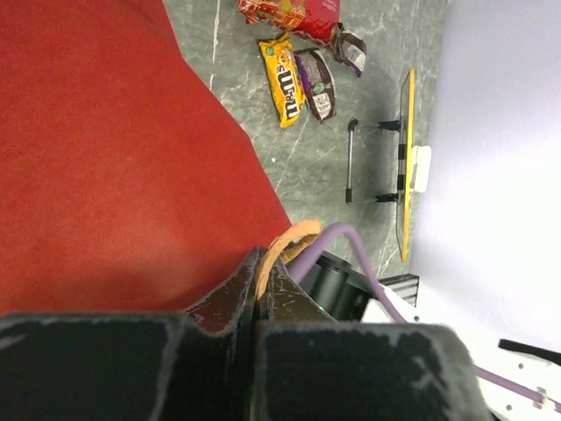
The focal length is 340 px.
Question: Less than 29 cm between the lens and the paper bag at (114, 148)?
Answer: Yes.

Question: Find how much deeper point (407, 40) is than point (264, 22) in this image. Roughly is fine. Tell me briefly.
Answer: Depth difference is 24 cm.

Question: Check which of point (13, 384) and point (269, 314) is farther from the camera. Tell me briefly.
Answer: The more distant is point (269, 314).

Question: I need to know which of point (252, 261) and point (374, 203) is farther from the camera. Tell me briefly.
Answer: My answer is point (374, 203).

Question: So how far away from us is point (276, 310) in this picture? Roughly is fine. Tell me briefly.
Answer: Its depth is about 8 cm.

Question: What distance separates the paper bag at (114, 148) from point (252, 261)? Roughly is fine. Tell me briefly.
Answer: approx 10 cm

